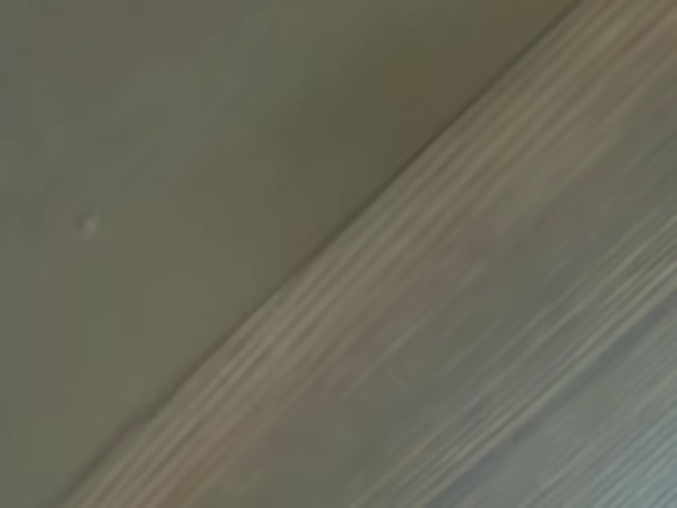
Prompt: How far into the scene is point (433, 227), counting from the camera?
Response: That's 22.7 inches.

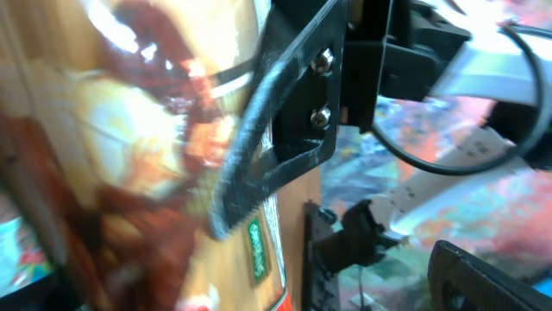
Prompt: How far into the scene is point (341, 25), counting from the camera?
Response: That's 3.5 inches.

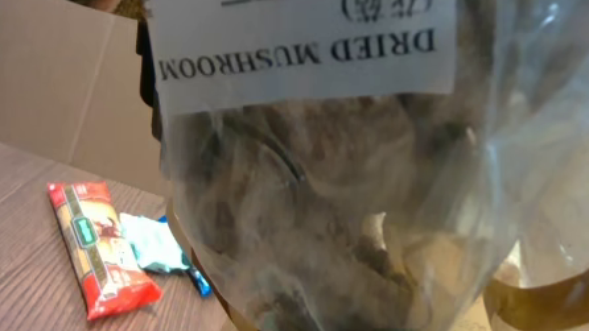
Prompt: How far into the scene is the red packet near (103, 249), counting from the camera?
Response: That's 23.5 inches.

